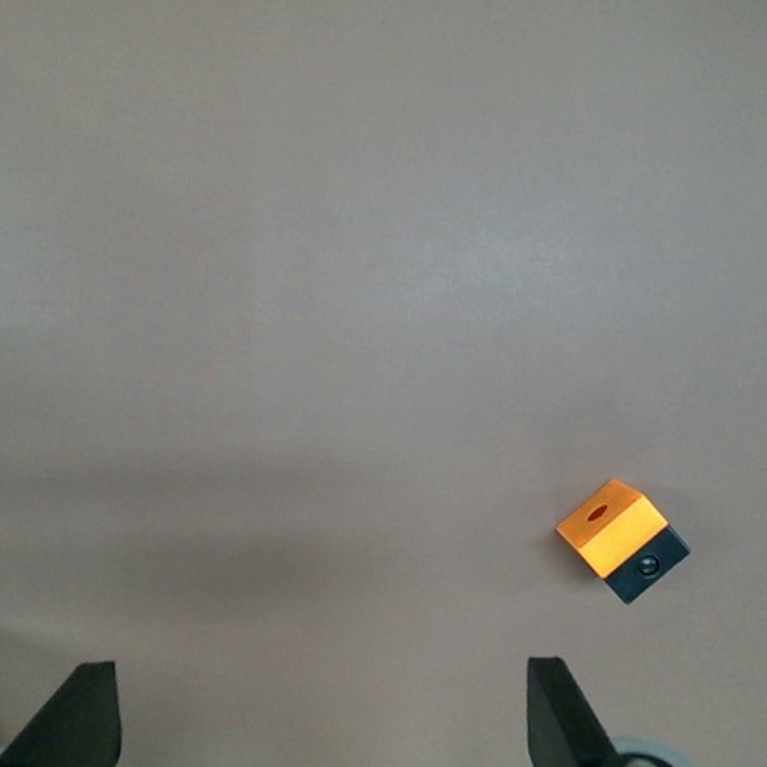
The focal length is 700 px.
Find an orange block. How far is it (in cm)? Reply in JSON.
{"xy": [618, 520], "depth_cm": 57.5}
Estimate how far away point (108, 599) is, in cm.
66.1
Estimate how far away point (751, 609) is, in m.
0.656
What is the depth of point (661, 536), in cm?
57.4
